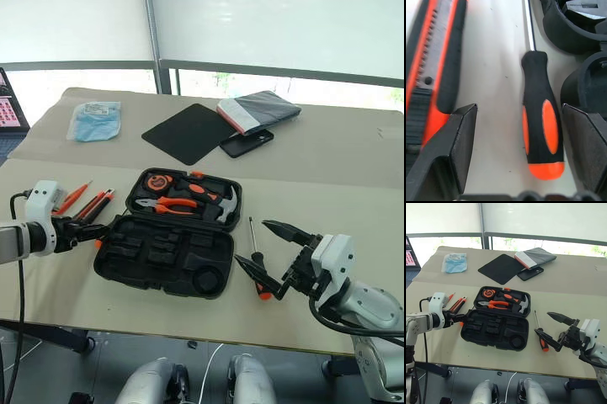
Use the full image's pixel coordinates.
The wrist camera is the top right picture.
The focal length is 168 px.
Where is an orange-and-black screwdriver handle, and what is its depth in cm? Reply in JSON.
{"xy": [541, 125], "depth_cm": 10.0}
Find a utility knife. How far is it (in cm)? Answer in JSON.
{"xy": [423, 71], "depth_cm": 9.9}
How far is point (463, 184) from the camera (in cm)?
7.1
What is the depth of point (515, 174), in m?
0.107
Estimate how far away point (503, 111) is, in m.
0.118
